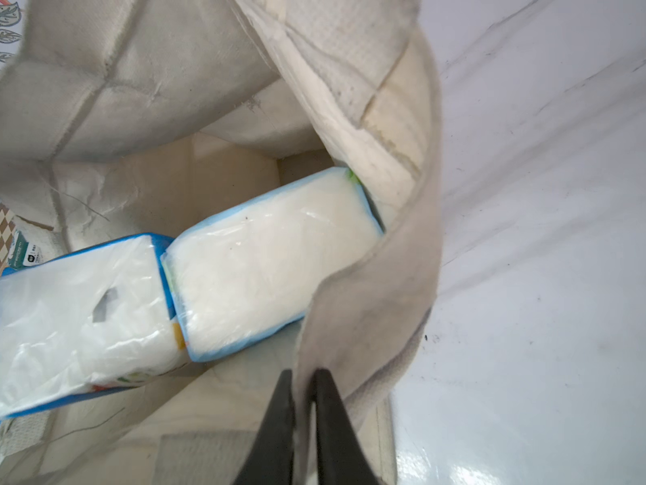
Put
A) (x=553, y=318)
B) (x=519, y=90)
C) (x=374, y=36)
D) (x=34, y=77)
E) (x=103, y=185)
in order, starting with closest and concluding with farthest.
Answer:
(x=374, y=36)
(x=34, y=77)
(x=103, y=185)
(x=553, y=318)
(x=519, y=90)

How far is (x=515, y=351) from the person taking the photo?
0.250 meters

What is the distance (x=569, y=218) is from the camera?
9.86 inches

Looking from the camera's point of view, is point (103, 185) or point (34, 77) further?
point (103, 185)

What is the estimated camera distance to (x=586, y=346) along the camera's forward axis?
0.777ft

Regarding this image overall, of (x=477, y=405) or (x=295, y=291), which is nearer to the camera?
(x=295, y=291)

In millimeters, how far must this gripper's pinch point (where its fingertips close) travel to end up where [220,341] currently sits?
46

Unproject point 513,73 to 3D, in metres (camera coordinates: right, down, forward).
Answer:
(0.189, -0.157, 0.279)

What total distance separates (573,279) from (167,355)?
307mm

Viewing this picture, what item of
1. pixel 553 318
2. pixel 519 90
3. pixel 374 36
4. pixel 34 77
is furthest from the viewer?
pixel 519 90

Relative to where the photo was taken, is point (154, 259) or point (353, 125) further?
point (154, 259)

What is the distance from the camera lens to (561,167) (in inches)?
10.12

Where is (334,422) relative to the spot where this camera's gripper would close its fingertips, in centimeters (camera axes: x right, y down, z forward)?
(0.9, -0.4, -2.5)

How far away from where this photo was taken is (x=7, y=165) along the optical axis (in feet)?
0.443

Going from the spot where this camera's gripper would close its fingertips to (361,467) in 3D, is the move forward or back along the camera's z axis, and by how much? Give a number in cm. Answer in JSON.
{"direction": "back", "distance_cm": 3.6}

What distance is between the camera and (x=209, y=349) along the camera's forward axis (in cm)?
11.9

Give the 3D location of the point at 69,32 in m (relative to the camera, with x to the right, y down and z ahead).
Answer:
(-0.101, -0.078, 0.097)

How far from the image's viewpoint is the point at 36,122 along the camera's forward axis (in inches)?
4.83

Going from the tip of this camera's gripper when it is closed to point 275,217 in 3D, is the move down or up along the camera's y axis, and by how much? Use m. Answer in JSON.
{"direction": "up", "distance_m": 0.058}

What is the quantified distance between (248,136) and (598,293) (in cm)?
32.3

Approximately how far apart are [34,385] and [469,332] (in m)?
0.301

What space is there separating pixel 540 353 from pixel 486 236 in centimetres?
9.9

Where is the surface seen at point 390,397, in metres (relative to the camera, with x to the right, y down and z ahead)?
(0.065, 0.140, 0.275)

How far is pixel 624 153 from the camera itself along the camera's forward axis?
245 millimetres

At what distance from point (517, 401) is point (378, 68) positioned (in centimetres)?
28.0

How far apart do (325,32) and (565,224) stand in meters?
0.272

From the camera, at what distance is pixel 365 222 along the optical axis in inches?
4.71
